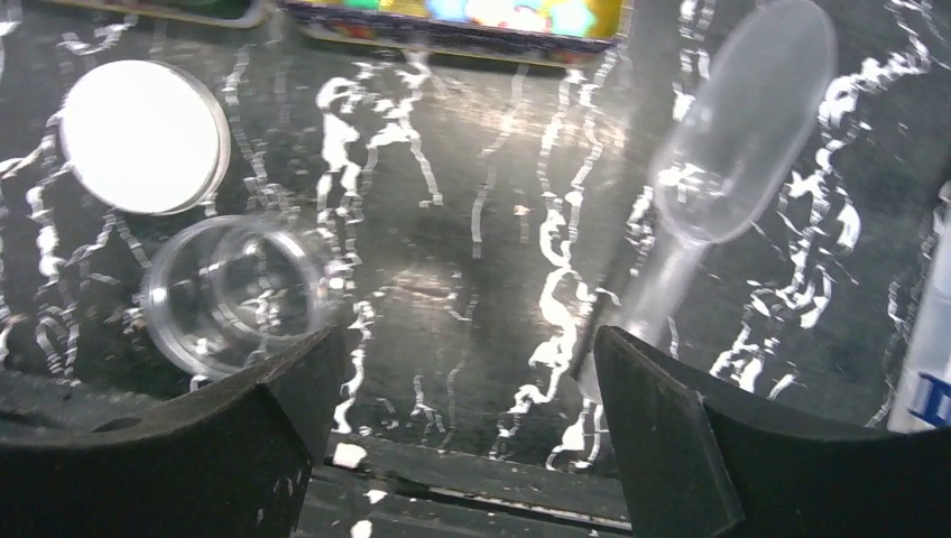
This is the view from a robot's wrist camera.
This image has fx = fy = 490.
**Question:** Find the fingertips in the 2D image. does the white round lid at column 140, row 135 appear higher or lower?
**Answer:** higher

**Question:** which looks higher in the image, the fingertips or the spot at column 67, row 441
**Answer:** the fingertips

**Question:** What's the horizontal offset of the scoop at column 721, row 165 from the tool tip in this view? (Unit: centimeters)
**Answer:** right 14.8

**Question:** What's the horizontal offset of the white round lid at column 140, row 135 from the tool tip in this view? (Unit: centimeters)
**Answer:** left 18.2

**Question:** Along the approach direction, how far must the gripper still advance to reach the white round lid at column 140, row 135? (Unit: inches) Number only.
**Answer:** 6.0

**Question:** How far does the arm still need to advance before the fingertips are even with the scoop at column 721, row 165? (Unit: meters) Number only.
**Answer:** 0.149

